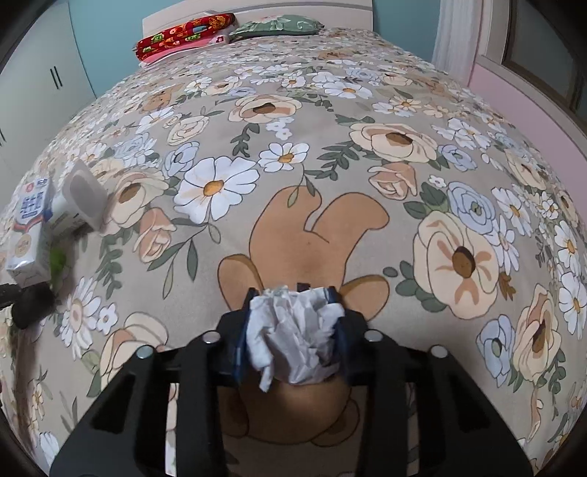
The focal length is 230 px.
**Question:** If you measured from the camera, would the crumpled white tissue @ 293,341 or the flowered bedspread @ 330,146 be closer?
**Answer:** crumpled white tissue

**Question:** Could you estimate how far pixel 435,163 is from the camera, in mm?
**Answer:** 172

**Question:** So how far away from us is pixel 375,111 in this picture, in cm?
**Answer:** 24.3

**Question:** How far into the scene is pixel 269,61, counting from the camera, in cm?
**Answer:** 44.8

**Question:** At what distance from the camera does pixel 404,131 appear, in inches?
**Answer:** 8.2

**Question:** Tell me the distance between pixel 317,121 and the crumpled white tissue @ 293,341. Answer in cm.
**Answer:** 22.6

